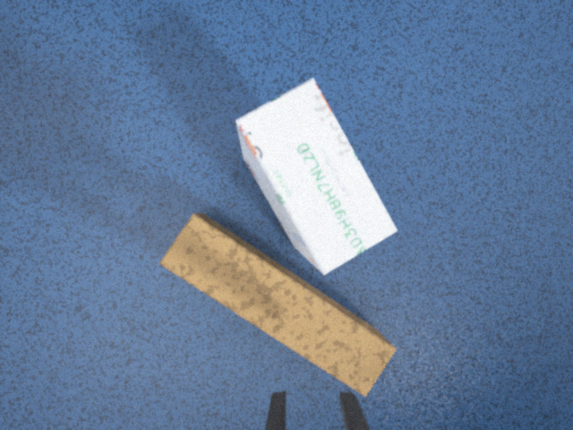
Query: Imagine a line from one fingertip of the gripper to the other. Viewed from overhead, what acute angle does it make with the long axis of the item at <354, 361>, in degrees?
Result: 34 degrees.
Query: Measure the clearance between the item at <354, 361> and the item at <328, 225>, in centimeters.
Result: 1.2 cm.
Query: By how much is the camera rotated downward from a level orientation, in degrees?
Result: 85 degrees.
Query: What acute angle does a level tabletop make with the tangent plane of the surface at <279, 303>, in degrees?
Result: 0 degrees.
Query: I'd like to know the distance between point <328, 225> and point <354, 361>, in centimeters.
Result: 8.3 cm.
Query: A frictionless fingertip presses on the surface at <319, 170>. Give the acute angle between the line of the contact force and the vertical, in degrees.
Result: 0 degrees.
